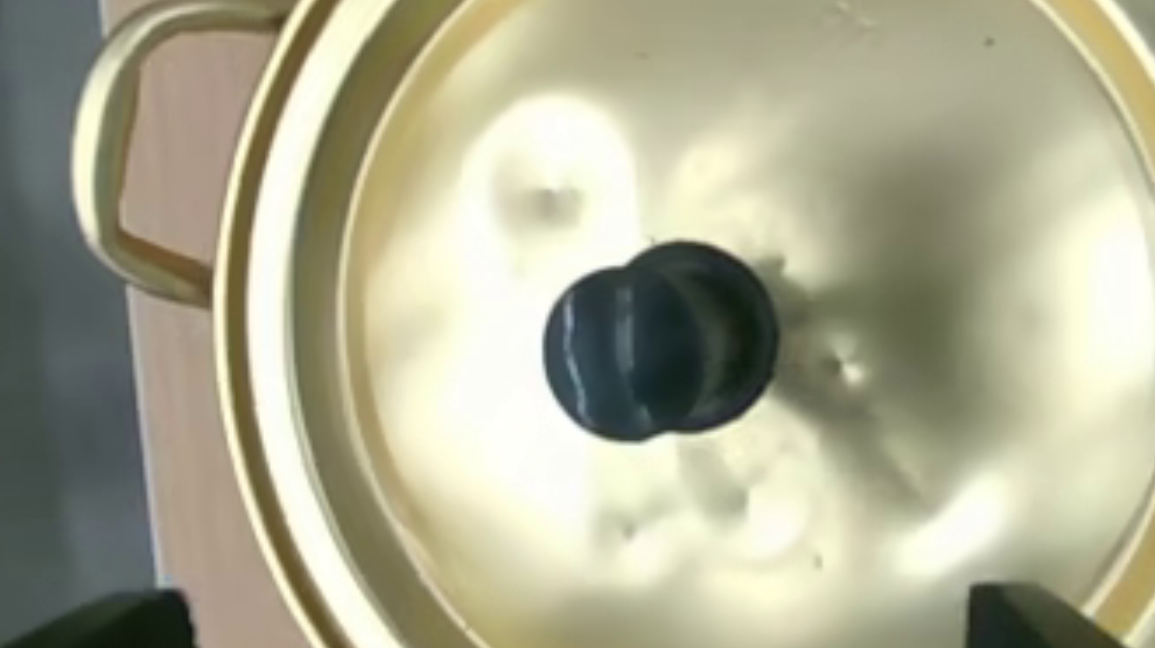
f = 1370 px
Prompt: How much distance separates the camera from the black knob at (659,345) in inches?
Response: 6.6

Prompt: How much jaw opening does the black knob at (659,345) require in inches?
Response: 0.9

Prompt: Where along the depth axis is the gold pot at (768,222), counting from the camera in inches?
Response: 7.7

